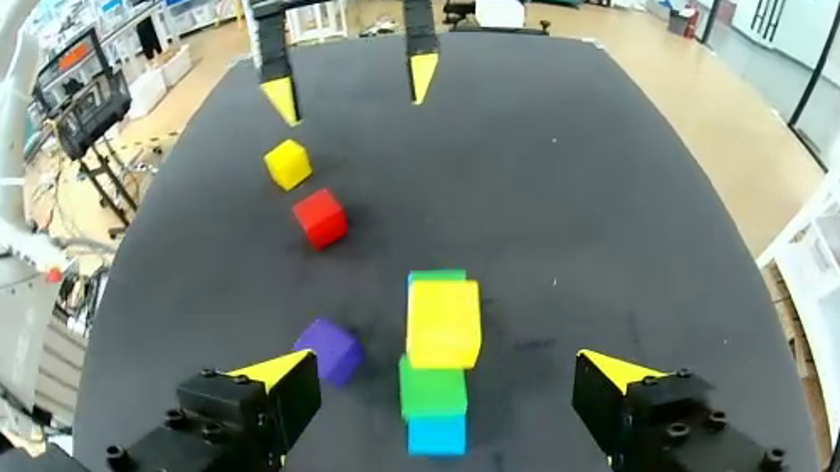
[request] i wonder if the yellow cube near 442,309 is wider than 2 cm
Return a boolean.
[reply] True
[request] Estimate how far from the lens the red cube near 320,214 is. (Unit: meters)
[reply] The depth is 0.26 m.
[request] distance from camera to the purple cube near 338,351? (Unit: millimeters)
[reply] The depth is 193 mm.
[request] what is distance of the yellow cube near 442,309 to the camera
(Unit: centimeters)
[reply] 15 cm from the camera.
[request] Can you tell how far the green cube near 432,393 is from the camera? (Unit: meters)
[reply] 0.15 m or so.
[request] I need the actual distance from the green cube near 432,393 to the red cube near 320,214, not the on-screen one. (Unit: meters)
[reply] Best guess: 0.17 m.
